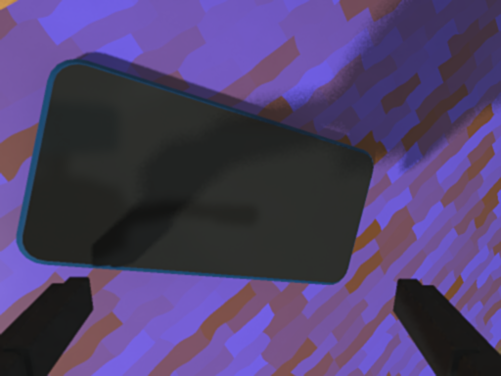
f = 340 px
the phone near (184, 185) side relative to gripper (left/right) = left
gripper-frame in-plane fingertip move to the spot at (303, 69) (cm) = right: 2.8 and up: 7.3
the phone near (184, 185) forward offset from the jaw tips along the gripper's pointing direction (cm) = 3.3
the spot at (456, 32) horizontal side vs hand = right
